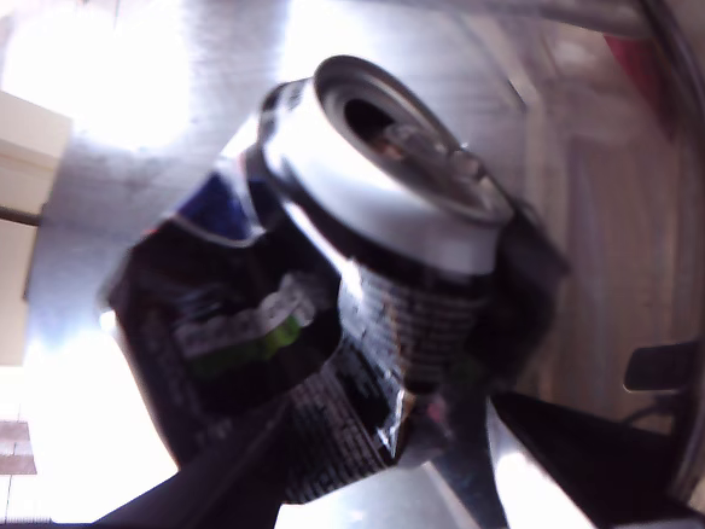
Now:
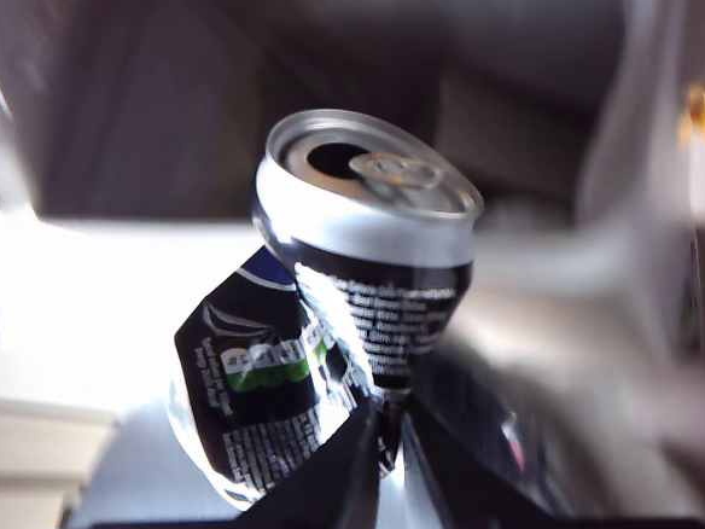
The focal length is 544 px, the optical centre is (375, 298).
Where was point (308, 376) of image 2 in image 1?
moved
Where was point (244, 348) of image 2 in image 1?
moved
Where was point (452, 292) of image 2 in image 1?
moved
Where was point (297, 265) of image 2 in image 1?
moved
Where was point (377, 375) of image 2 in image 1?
moved
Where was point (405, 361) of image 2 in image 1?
moved
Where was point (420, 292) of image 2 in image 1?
moved
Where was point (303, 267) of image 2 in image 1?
moved
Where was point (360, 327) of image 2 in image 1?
moved
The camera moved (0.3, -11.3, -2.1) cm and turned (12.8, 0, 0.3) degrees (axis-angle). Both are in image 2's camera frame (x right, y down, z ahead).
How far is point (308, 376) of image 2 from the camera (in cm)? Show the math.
In image 1: it moved, so can't triangulate
Depth by eye: about 17.4 cm
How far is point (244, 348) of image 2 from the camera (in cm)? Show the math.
In image 1: it moved, so can't triangulate
Depth by eye: about 18.1 cm
